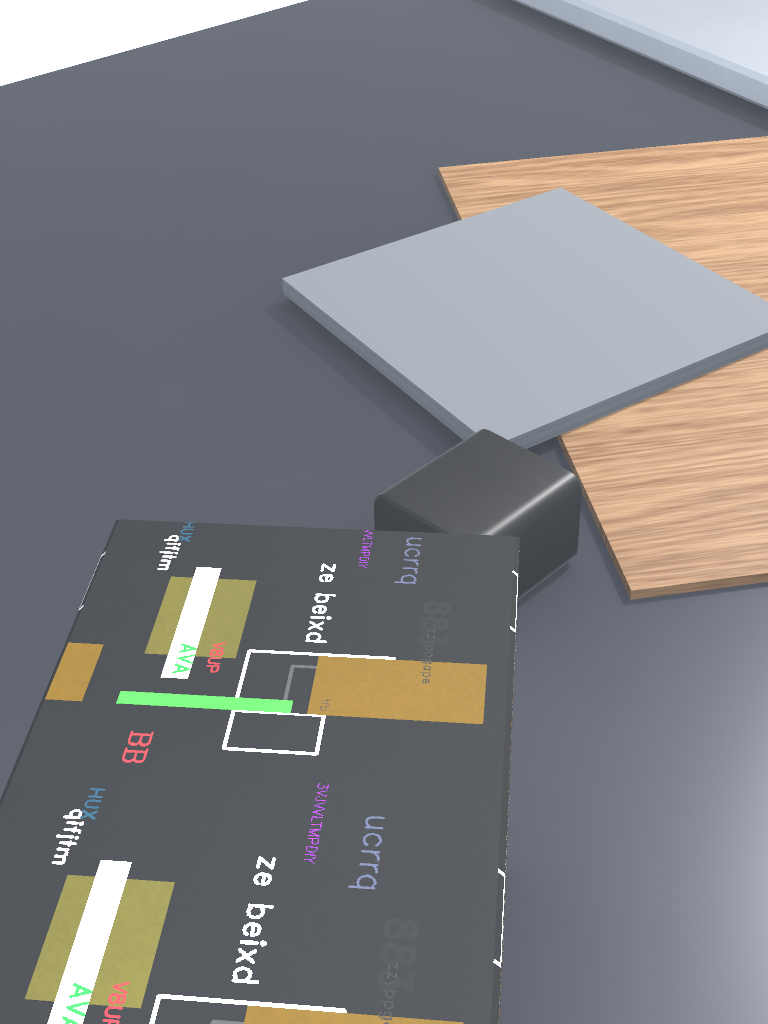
What is the distance between point (337, 582) and the tile at pixel (532, 317), measured point to point? Tell me briefly.
Answer:
It's about 211 mm.
Please compute the straight-line distance between point (369, 776) and point (519, 804). Tell me briefly.
Answer:
It's about 102 mm.
depth of the tile at pixel (532, 317)
Tell me briefly.
Answer:
390 mm, roughly.
What is the distance between point (546, 792) and point (211, 890), measured point to point? Tell me briefly.
Answer:
The distance is about 122 mm.
Please tell me whether point (222, 856) or point (546, 792) is farther from the camera. Tell me briefly.
Answer:
Point (546, 792) sits farther back.
Can you see whether point (211, 890) or point (519, 804) is farther from the camera? Tell me briefly.
Answer:
I think point (519, 804).
i need the depth for point (414, 446)
Tell me briefly.
Answer:
Maybe 356 mm.
